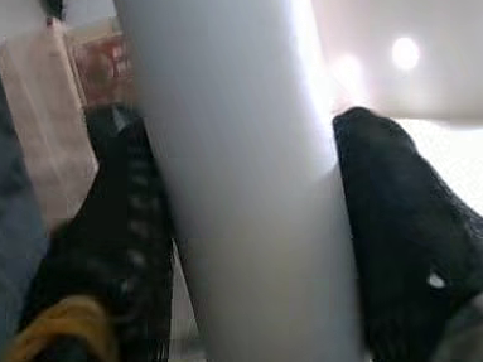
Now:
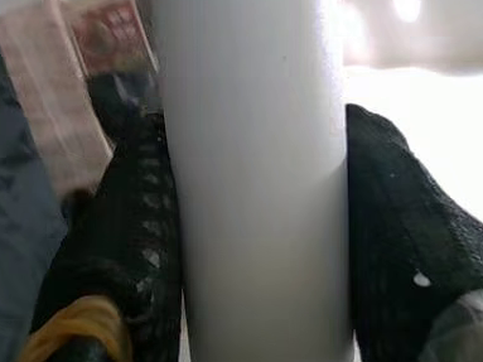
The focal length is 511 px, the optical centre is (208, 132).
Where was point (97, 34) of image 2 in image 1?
[99, 66]
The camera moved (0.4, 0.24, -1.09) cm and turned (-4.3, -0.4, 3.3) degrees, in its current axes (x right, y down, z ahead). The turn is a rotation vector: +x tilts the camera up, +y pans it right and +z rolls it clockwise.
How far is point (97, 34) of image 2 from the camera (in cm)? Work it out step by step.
In image 1: (99, 66)
Lens distortion: small
With the camera's turn undone = (99, 66) rotated by (4.3, 0.4, -3.3) degrees = (97, 33)
Disparity in y = 33 - 34 = -1 px, too small to triangulate
Estimated depth ≈ 127.8 cm
